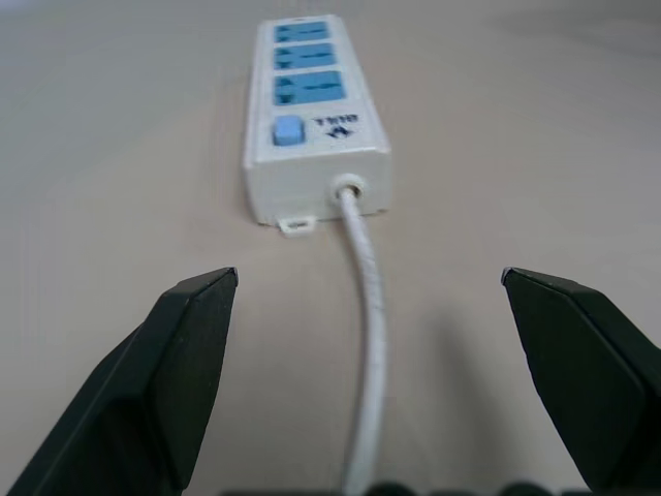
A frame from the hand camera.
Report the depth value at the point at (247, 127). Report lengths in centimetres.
Approx. 17 cm.
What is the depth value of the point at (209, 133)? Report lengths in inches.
Approx. 10 in.
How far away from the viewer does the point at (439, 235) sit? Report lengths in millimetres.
Approx. 171 mm.
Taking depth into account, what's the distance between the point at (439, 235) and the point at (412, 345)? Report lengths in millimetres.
Approx. 56 mm.
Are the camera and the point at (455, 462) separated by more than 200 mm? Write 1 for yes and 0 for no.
0
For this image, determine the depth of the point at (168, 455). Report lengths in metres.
Approx. 0.06 m.
